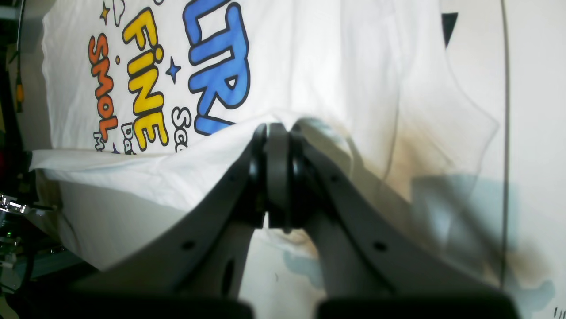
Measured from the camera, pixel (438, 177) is 128 mm away.
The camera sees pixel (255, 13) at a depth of 182 mm.
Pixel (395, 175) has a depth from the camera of 139 mm.
